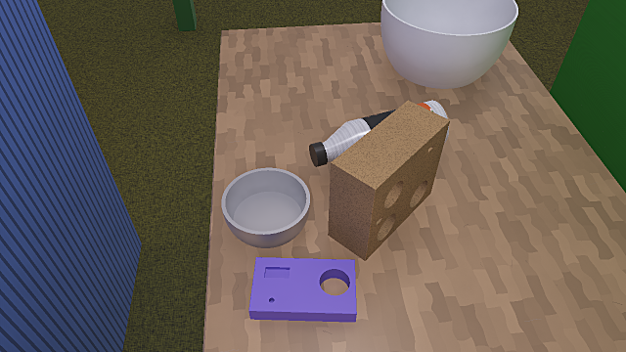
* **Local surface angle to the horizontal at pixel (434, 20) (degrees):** 69°
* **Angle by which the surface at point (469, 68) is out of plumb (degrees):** 13°
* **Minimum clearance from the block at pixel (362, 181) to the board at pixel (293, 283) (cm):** 1.6 centimeters
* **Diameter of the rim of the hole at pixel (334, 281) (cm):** 3.1 centimeters
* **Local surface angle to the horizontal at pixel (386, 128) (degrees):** 0°
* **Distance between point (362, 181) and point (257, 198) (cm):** 18.0 centimeters
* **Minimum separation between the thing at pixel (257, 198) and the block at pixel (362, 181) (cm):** 2.4 centimeters
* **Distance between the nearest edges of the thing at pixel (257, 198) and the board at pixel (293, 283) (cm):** 1.7 centimeters
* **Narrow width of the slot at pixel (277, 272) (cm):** 1.3 centimeters
